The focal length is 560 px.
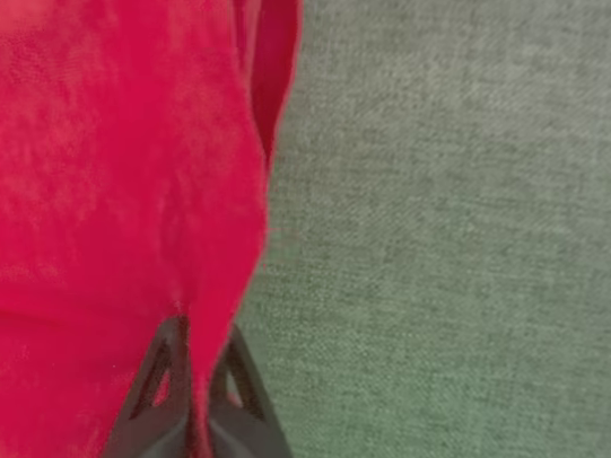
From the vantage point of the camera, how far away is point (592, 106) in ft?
0.36

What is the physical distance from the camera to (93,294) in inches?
4.09

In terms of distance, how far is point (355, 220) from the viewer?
0.11 meters

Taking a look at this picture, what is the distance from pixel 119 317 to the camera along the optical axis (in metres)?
0.10

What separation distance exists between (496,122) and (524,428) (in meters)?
0.06

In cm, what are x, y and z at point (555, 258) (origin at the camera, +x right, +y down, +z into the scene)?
(4.4, 0.5, 11.0)

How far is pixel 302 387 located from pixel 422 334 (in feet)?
0.08

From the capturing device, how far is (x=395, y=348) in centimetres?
11.0

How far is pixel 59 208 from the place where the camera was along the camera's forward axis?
0.334 ft

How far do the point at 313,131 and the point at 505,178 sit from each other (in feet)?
0.11

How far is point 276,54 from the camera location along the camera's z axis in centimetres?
10.2

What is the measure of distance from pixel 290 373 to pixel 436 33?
0.07 meters

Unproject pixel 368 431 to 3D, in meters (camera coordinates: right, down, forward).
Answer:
(0.012, 0.039, 0.112)

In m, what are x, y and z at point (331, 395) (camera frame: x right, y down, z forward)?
(0.005, 0.032, 0.110)

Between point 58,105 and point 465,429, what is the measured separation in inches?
3.91

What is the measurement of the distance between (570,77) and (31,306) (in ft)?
0.36

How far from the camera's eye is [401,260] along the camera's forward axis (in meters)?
0.11

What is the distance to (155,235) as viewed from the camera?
0.10 metres
